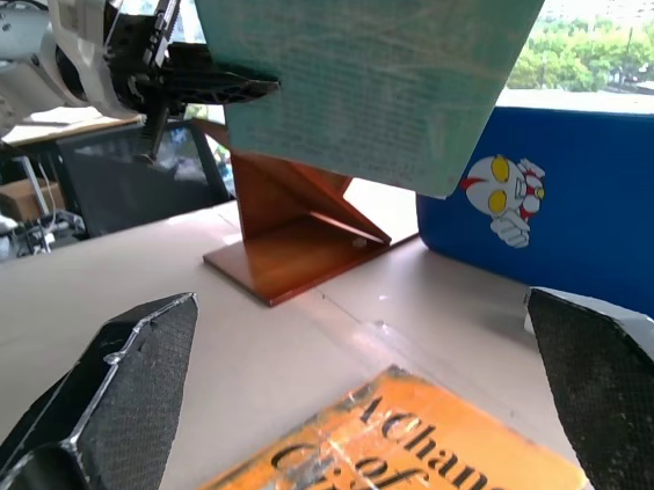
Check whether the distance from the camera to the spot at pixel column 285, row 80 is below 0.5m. yes
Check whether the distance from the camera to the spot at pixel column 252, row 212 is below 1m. yes
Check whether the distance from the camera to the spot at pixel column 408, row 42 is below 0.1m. no
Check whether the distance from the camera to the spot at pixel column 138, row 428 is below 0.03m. no
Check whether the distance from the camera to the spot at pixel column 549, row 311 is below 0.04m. no
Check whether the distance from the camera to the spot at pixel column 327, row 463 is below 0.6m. yes
